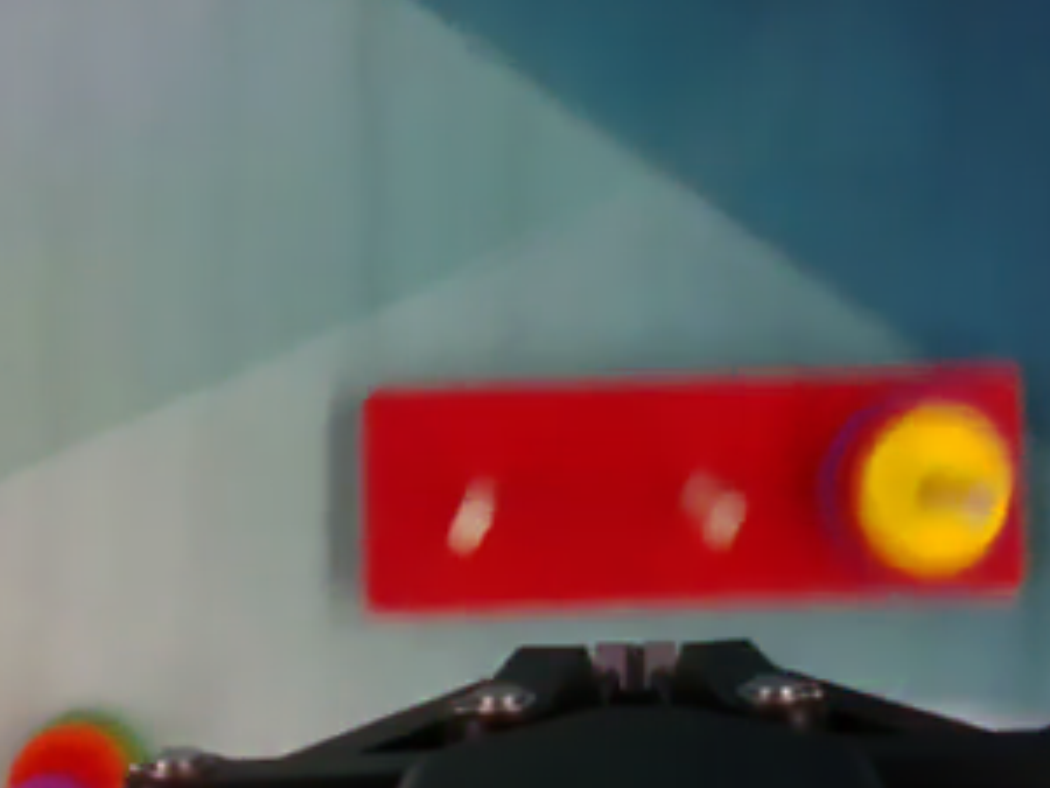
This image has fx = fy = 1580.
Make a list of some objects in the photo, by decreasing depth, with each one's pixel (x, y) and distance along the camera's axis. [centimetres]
red peg board: [617, 492]; 42.8 cm
purple ring: [848, 446]; 42.0 cm
yellow ring: [932, 492]; 40.3 cm

